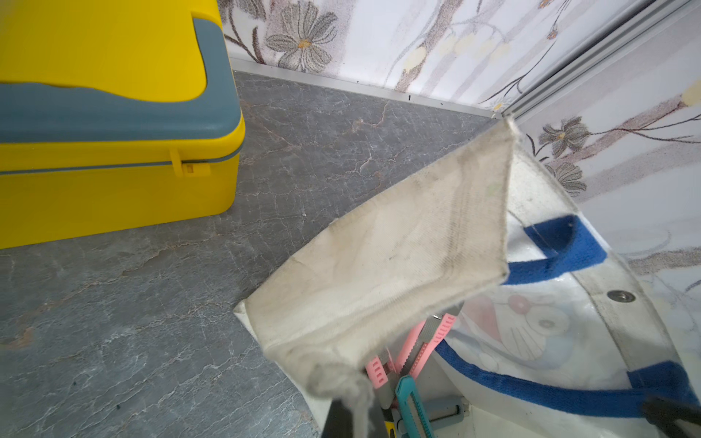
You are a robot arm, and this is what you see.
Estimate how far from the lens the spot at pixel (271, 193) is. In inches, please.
11.3 inches
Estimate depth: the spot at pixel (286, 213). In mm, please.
291 millimetres
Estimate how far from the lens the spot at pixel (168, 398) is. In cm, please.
20.6 centimetres
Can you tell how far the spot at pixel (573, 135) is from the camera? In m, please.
0.581 metres
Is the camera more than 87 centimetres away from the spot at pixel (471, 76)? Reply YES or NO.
NO
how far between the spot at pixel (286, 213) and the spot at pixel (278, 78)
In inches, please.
6.7 inches
